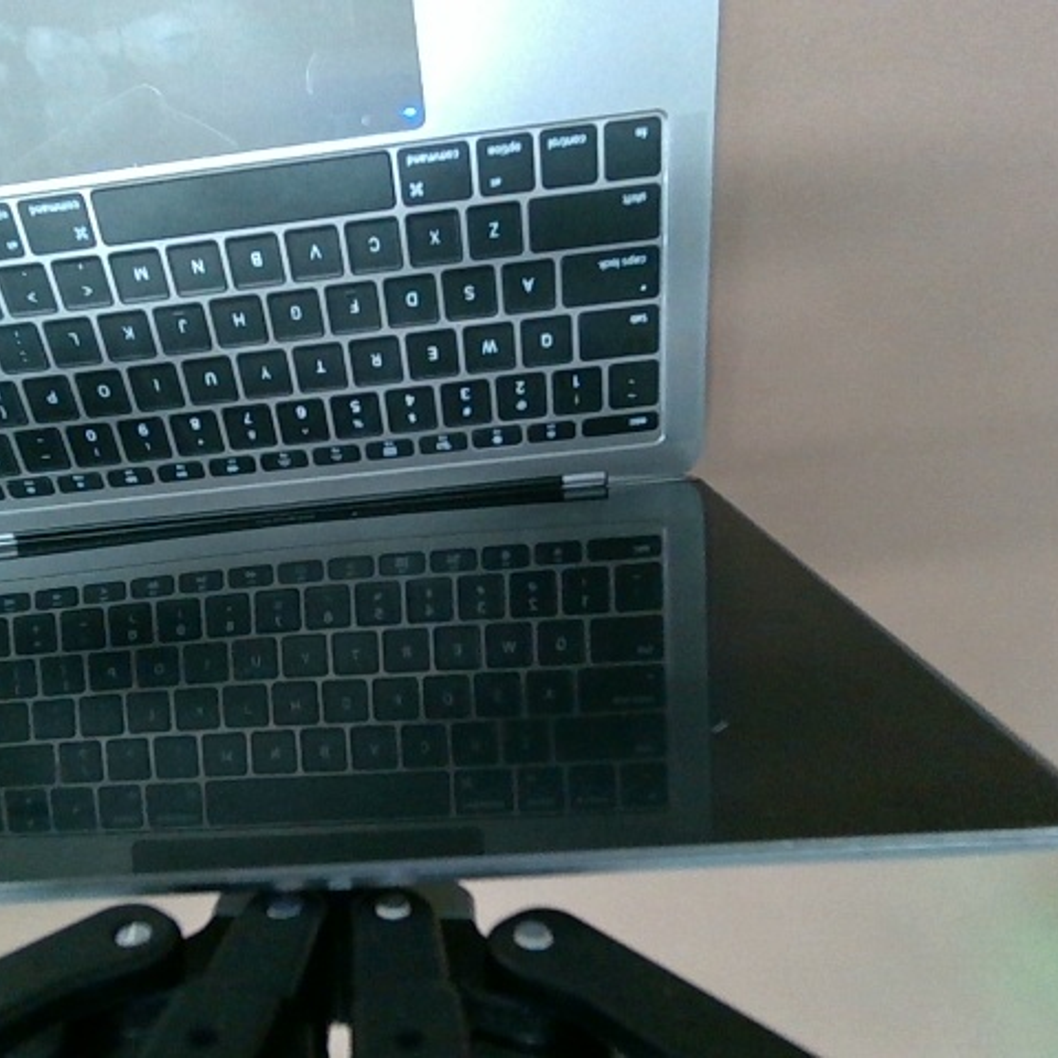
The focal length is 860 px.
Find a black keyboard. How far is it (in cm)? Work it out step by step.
Pixel: (446, 303)
Edge pixels: (225, 172), (259, 474)
Apparent size = √((259 − 225)² + (474 − 172)²) = 304 px
Physical size ≈ 10.0 cm
Distance from the camera = focal length × physical size ÷ apparent size = 860 × 10.0 ÷ 304 = 28.3 cm
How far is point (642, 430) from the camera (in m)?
0.295
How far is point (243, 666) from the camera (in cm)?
19.2
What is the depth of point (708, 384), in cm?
29.4
